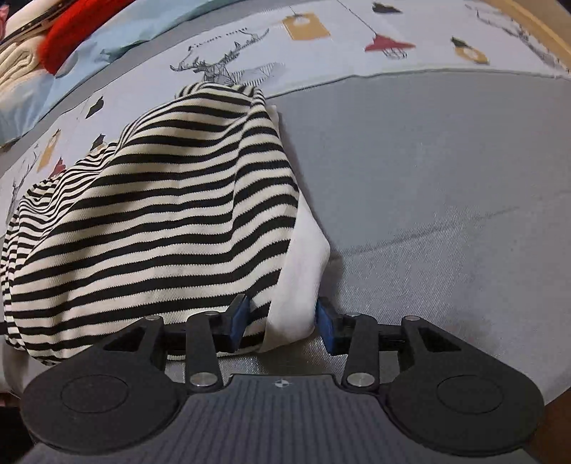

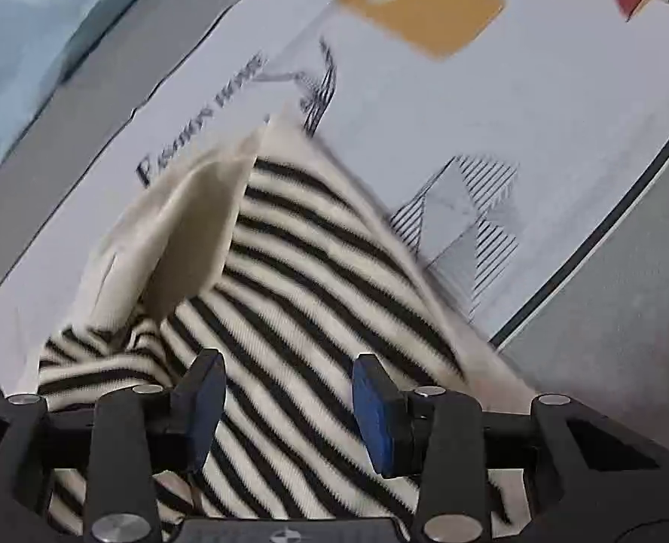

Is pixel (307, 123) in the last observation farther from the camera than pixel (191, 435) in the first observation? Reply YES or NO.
YES.
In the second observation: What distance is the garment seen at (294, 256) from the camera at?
272 mm.
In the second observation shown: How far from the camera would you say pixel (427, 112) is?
284 mm.
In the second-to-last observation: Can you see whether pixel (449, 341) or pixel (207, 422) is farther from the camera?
Pixel (449, 341).
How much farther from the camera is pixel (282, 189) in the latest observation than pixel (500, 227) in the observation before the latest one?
109 mm.
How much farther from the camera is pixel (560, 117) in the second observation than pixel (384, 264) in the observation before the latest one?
57 mm.
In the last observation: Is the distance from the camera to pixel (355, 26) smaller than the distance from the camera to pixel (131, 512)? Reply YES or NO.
NO.
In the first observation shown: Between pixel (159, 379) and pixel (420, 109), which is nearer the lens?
Pixel (159, 379).
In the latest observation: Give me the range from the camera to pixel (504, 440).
89 mm.
